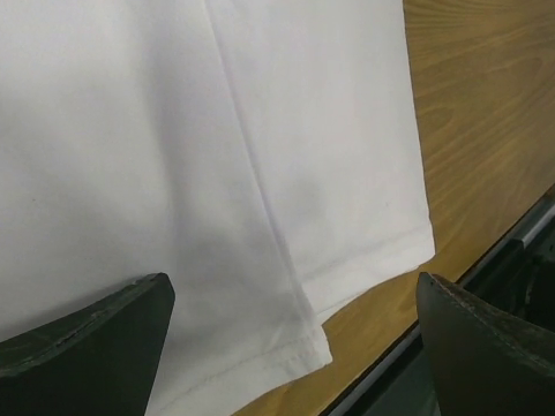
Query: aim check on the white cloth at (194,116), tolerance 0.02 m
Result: Nope
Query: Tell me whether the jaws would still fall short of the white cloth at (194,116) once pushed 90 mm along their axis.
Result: Nope
